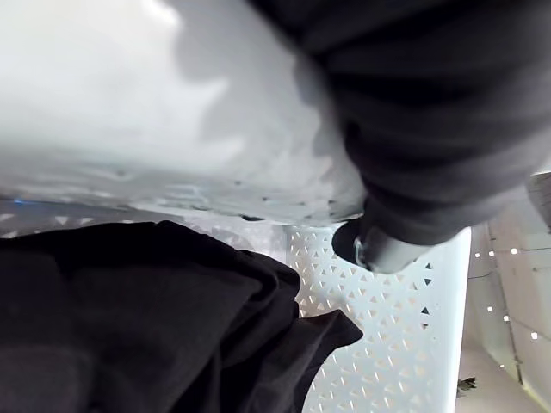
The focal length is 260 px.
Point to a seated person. There isn't a seated person in this view.
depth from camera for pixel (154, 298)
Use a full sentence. The distance from the camera to pixel (154, 298) comes out to 77 millimetres.
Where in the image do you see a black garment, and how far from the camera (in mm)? (130, 319), 70 millimetres
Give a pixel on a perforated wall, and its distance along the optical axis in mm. (392, 345), 169 millimetres
